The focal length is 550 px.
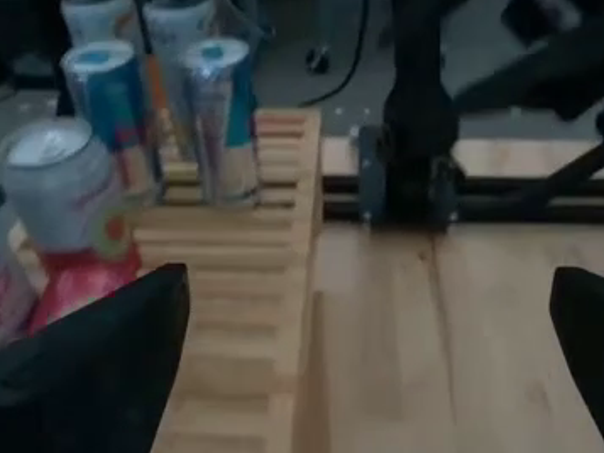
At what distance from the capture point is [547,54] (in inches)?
8.38

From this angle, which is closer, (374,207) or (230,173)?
(230,173)

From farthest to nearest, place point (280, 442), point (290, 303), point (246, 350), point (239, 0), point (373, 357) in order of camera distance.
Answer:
point (239, 0) → point (373, 357) → point (290, 303) → point (246, 350) → point (280, 442)

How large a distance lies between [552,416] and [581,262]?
8.47 inches

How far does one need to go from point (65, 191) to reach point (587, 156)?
21.89 inches

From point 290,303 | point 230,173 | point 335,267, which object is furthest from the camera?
point 335,267

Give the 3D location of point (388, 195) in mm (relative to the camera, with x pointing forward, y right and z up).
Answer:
(693, 111, 40)

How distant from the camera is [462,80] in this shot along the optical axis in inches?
108.10

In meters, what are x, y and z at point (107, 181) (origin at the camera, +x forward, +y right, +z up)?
(0.362, -0.125, 0.029)

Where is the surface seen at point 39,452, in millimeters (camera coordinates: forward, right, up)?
(62, -29, -25)

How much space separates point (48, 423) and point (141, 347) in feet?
0.074

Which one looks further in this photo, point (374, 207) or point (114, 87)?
point (374, 207)

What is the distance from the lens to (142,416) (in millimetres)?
87

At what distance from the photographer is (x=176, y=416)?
34.2cm

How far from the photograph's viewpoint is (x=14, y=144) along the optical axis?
35.6 cm

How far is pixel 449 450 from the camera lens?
48.4cm

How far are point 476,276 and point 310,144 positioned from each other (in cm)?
25.3

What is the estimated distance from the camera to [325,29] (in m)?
2.827

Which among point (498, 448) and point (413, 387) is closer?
point (498, 448)

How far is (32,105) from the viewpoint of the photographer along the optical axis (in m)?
2.699

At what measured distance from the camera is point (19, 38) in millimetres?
2743

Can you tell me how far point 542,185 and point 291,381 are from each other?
1.486 feet

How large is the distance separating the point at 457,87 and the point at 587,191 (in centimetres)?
214.4
